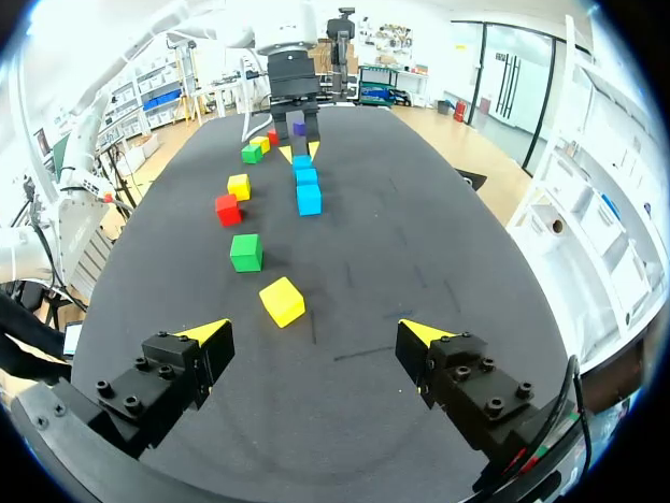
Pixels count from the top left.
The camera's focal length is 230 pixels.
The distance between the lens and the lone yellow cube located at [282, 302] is 191 millimetres.
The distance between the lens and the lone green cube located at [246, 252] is 226 millimetres.
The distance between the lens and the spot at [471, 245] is 285 millimetres.
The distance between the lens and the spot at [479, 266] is 261 millimetres.
